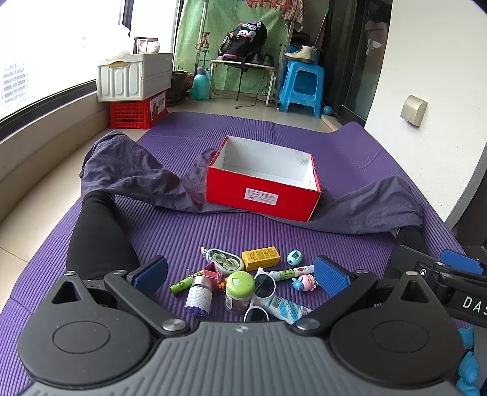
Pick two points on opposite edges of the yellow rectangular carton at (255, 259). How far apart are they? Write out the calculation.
Physical size ≈ 7.6 cm
Edge pixels: (243, 262), (279, 254)
Apparent size = √((279 − 243)² + (262 − 254)²) = 37 px
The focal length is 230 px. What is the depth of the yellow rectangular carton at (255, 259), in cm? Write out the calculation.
Distance = focal length × physical size / apparent size = 230 × 7.6 / 37 = 47.2 cm
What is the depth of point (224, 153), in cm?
69.1
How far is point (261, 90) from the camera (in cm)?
186.1
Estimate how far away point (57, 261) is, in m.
0.373
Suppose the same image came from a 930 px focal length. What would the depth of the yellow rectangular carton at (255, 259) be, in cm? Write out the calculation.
Distance = focal length × physical size / apparent size = 930 × 7.6 / 37 = 191.0 cm
